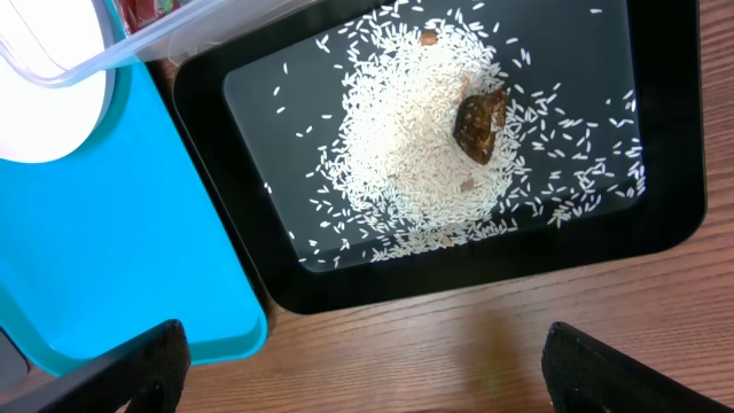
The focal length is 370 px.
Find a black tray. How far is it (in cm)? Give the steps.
Position in the image: (664, 137)
Opposite edges: (209, 176), (699, 90)
Size in the image = sqrt((699 - 209)^2 + (176 - 90)^2) = 497 px
Actual size ≈ 28.6 cm
Depth = focal length * actual size / size in the image = 370 * 28.6 / 497 = 21.3 cm
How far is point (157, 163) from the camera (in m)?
0.292
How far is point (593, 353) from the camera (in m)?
0.075
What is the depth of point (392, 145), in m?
0.250
